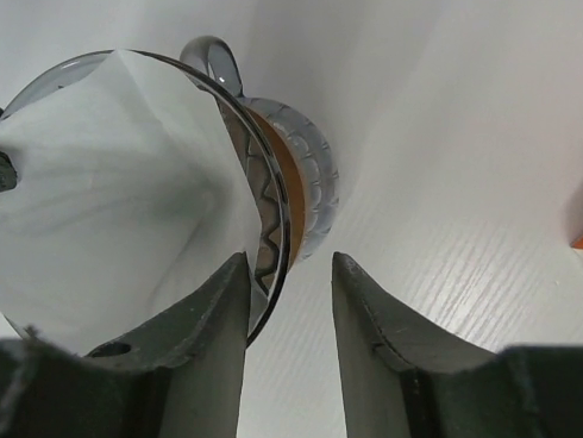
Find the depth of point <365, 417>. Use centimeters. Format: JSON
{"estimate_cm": 8.0}
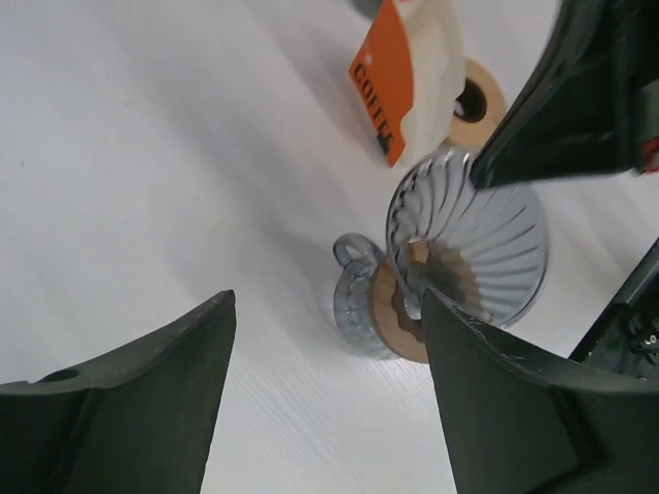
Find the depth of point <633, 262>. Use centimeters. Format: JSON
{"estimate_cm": 55.8}
